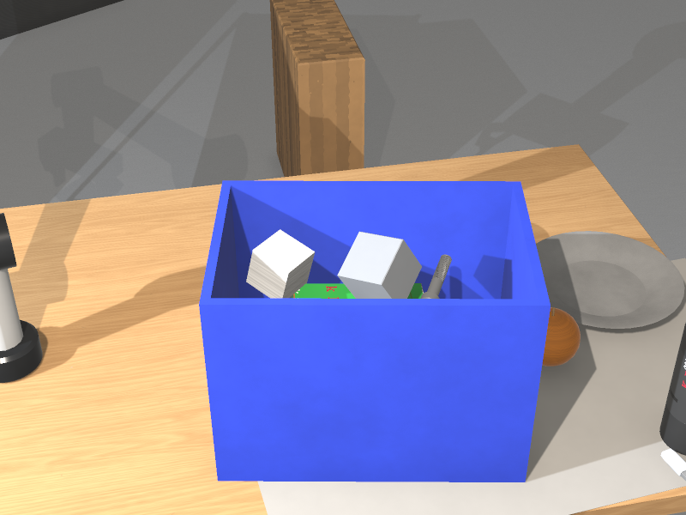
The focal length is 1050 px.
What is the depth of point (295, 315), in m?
0.907
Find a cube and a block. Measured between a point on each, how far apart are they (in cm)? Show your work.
Cube: pixel (379, 268), depth ≈ 97.1 cm
Block: pixel (279, 266), depth ≈ 98.4 cm
Gap across the image ≈ 9.2 cm
Depth gap = 98.4 − 97.1 = 1.3 cm
Total distance = √(gap across the image² + depth gap²) = √(9.2² + 1.3²) = 9.3 cm
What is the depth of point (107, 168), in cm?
305.0
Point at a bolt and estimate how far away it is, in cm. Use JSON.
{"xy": [438, 278], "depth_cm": 103.7}
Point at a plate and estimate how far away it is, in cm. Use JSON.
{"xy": [609, 279], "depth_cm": 128.5}
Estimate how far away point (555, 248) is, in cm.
132.0
